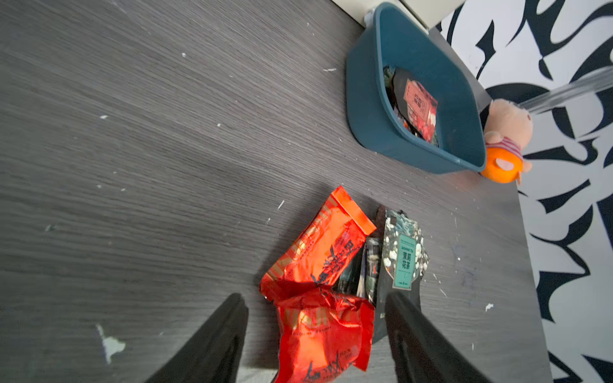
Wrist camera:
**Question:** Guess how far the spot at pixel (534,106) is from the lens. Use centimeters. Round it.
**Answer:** about 68cm

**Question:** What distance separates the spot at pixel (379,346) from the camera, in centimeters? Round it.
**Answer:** about 22cm

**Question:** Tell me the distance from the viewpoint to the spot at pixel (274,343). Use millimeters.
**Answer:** about 165mm

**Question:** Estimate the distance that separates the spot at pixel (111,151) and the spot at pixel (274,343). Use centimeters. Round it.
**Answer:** about 17cm

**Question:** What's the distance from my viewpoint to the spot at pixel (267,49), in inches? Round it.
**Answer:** about 9in

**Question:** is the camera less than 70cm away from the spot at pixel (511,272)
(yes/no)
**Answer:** yes

